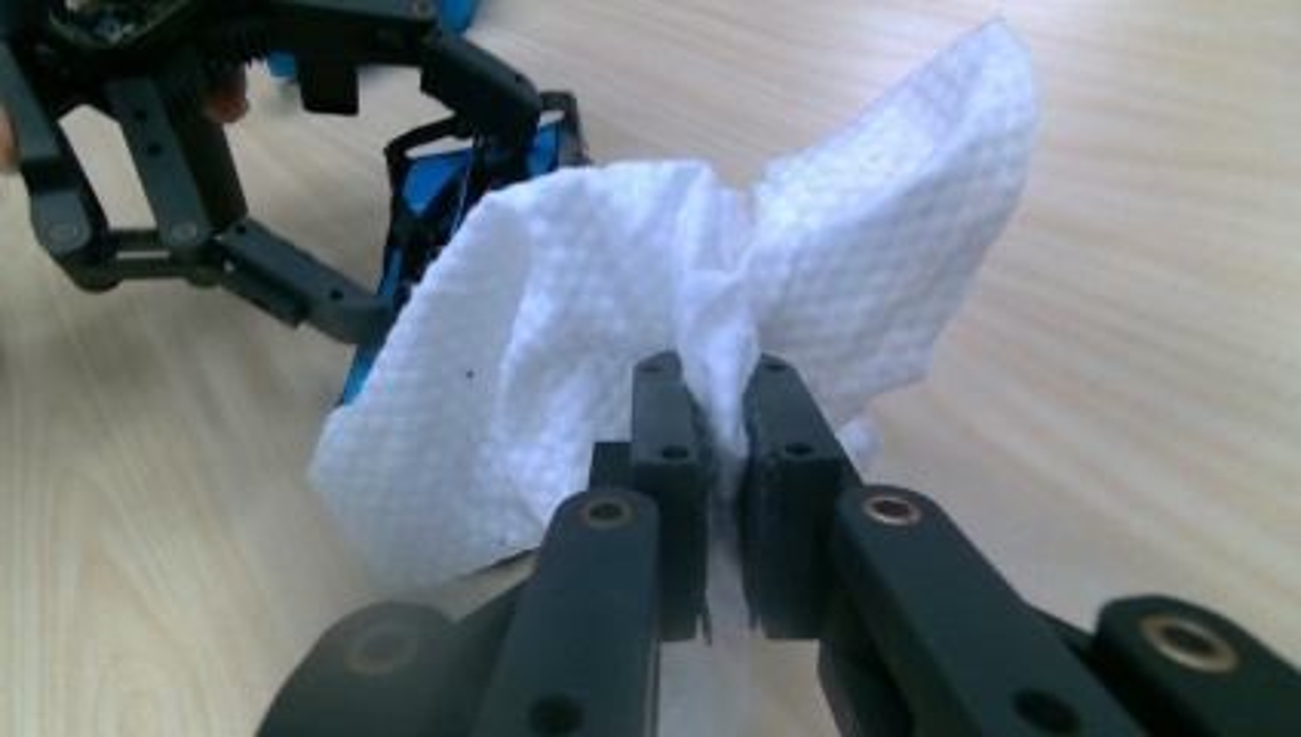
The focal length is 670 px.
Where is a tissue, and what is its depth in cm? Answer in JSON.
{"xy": [615, 262], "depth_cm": 8.8}
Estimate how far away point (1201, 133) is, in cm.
18.7
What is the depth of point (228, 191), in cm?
17.2
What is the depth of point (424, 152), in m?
0.238
